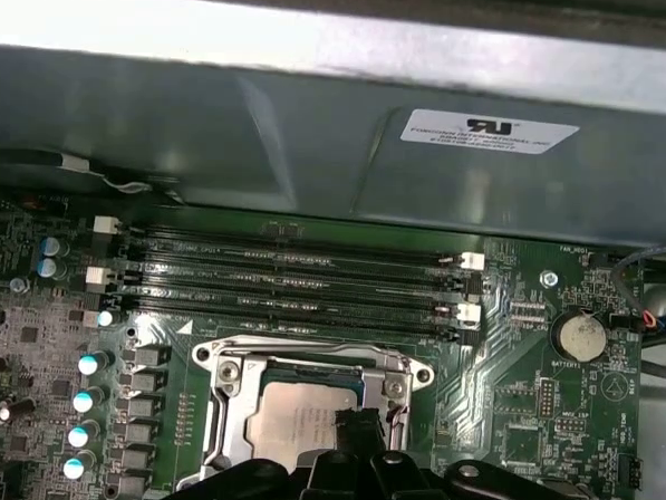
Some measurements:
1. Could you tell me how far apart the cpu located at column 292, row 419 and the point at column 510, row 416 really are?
93mm.
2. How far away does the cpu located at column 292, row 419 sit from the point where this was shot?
178mm.
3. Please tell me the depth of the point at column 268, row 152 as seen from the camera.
114mm.
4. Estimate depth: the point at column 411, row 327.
188mm.
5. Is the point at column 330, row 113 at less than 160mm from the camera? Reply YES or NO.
YES.
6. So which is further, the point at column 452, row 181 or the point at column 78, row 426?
The point at column 78, row 426.
